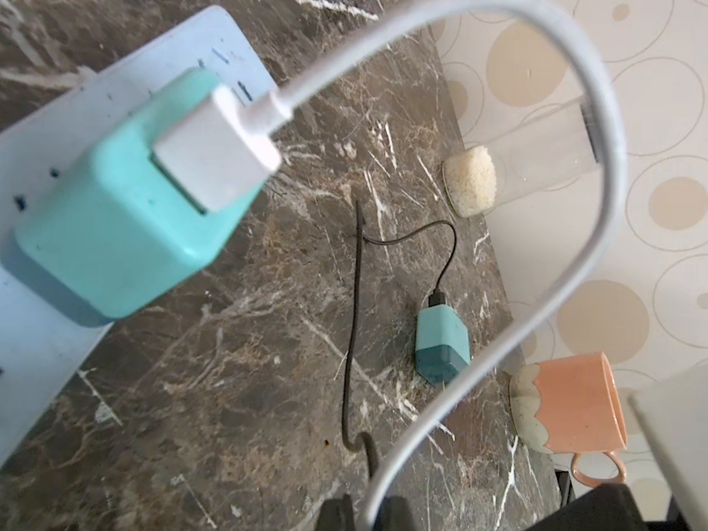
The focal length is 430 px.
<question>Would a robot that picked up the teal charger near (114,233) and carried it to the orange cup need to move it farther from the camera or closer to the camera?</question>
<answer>Farther.</answer>
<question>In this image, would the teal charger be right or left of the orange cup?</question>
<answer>Left.</answer>
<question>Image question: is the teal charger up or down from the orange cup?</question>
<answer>Up.</answer>
